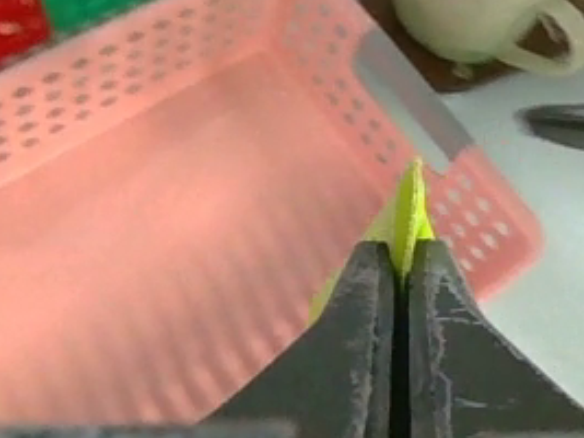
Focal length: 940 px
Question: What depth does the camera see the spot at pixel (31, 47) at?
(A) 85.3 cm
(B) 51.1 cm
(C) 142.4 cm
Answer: B

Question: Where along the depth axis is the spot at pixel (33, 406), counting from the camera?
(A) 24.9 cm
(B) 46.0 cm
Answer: B

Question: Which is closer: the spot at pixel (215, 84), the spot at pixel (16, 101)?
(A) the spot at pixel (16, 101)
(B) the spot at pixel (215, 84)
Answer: A

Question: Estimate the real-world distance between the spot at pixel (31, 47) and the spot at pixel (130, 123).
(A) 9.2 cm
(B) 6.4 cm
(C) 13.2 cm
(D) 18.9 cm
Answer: B

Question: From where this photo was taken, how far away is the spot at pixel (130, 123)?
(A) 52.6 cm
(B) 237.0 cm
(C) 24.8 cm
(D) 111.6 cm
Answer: A

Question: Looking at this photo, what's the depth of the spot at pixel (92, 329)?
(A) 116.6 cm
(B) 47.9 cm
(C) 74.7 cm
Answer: B

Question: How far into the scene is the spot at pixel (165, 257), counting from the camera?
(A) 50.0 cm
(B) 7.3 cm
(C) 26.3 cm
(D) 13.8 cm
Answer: A

